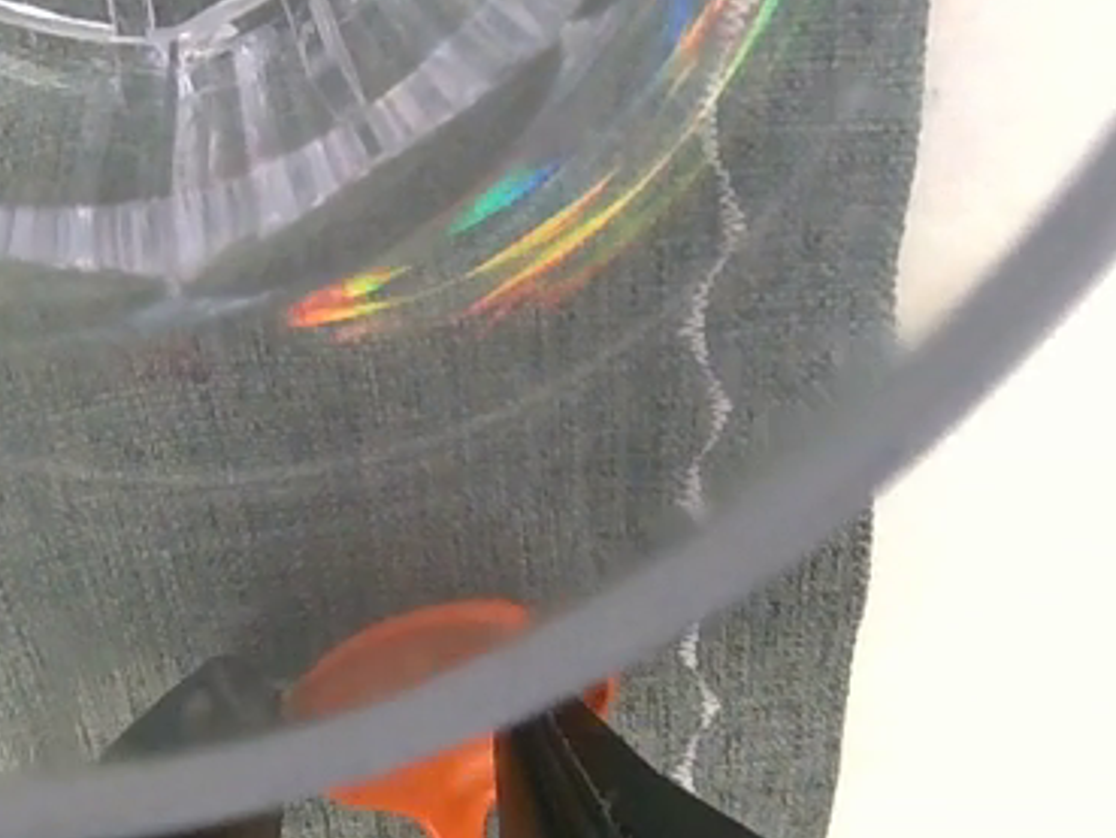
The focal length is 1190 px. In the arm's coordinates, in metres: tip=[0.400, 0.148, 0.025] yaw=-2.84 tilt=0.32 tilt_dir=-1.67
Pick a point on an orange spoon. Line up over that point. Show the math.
Orange spoon: at (446, 791)
Where the gripper would land: (382, 674)
Gap right in the picture ≈ 0.009 m
Gap up in the picture ≈ -0.022 m
Picture right, in the arm's axes = (cos(yaw), sin(yaw)) = (cos(-2.84), sin(-2.84)) = (-0.955, -0.297)
Picture up, in the arm's axes = (-sin(yaw), cos(yaw)) = (0.297, -0.955)
Move = gap right × picture right + gap up × picture up = 0.009 × (-0.955, -0.297) + (-0.022) × (0.297, -0.955) = (-0.015, 0.018) m
Target = tip + move = (0.400, 0.148) + (-0.015, 0.018) = (0.385, 0.166) m
Length of the move = √((-0.015)² + 0.018²) = 0.023 m
Lined up before moving (within 0.02 m)? 0.023 ≥ 0.02, so no
